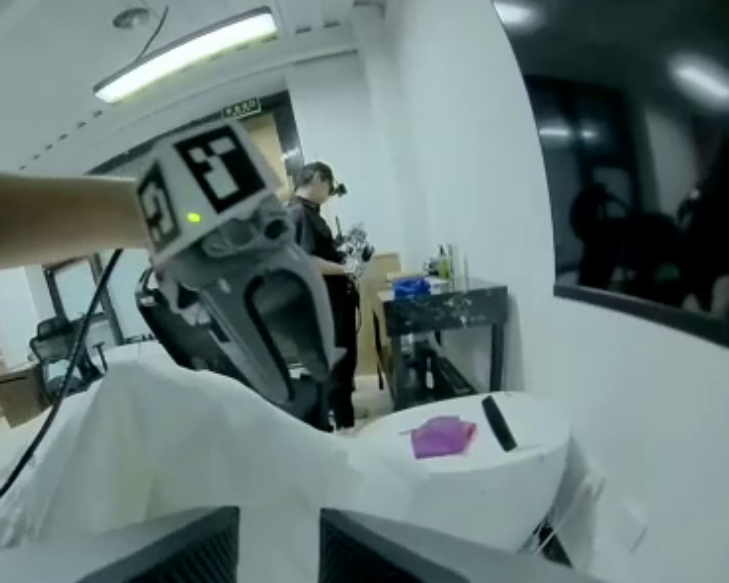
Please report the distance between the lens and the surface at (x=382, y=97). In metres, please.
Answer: 2.108 metres
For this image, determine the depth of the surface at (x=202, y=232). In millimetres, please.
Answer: 160 millimetres
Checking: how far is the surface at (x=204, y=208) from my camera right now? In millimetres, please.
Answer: 161 millimetres
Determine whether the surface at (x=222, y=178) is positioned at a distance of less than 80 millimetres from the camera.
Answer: no
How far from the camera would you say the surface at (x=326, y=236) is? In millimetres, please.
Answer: 1566 millimetres
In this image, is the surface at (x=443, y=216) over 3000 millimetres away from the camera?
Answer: no
